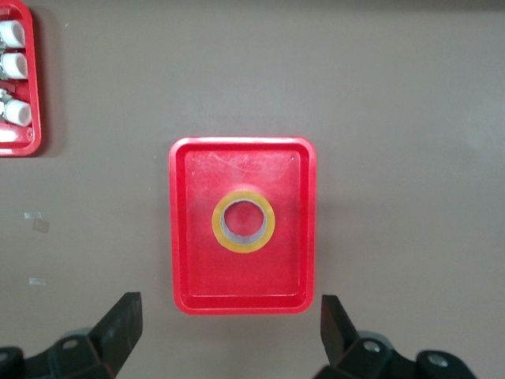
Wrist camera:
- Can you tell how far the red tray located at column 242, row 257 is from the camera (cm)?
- Around 59.5 cm.
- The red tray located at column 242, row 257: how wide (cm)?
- Around 26.2 cm.
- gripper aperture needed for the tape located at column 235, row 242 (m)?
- Around 0.112 m.
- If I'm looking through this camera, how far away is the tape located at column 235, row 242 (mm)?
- Around 541 mm.
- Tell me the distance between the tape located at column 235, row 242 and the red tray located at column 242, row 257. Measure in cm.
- Around 6.6 cm.
